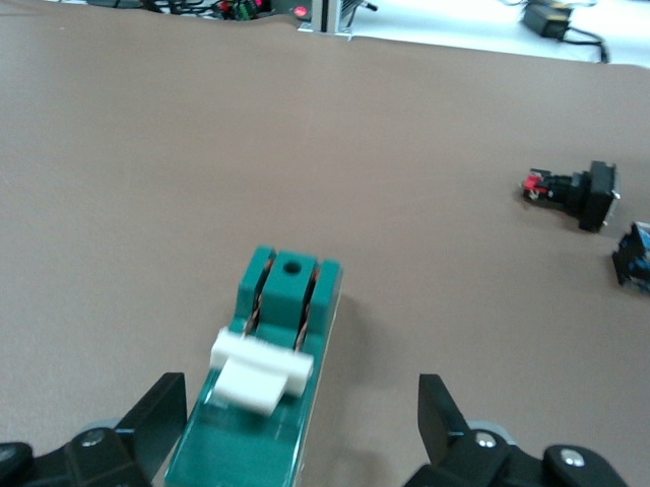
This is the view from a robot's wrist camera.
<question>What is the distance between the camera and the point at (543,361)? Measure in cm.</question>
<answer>21 cm</answer>
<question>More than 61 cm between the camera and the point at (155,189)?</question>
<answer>No</answer>
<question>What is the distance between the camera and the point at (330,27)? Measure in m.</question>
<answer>0.58 m</answer>
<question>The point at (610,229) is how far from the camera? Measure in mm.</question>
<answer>298 mm</answer>
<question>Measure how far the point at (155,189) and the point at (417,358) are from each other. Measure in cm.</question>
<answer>22 cm</answer>
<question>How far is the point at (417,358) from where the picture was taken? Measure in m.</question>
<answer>0.21 m</answer>
